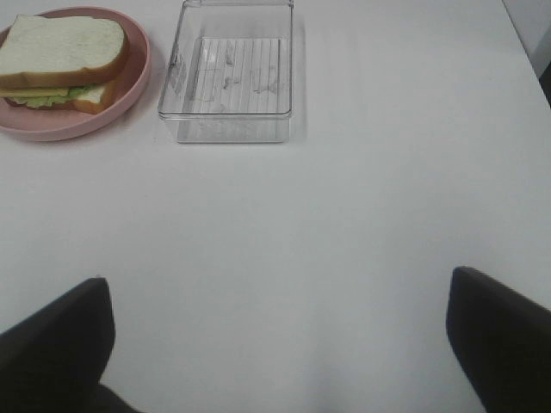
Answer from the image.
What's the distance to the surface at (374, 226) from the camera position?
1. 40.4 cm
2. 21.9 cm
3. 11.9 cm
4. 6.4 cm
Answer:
1
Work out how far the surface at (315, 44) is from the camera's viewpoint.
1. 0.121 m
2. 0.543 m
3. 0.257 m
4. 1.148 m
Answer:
2
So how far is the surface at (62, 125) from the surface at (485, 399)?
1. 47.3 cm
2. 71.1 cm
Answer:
1
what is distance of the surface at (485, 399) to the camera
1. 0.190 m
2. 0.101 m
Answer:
2
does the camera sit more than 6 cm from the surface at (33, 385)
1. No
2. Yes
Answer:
2
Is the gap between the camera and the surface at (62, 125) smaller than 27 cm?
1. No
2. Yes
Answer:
1
